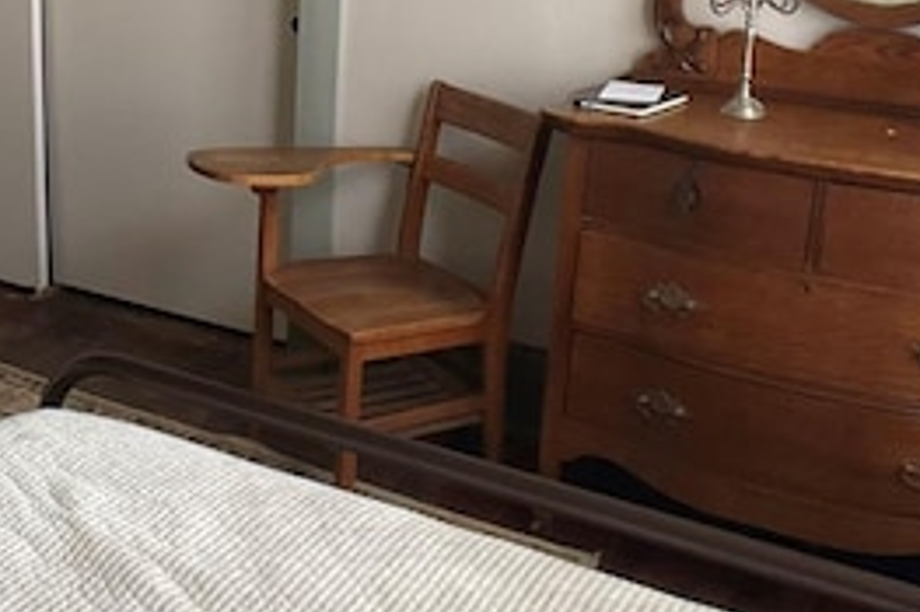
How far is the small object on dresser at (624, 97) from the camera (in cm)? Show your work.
Endpoints: (582, 92), (685, 104)
True span ≈ 19.7 cm
Span in pixels = √((685 − 582)² + (104 − 92)²) = 104 px
Focal length ≈ 1240 px
Depth = focal length × true span / span in pixels = 1240 × 19.7 / 104 = 234.9 cm
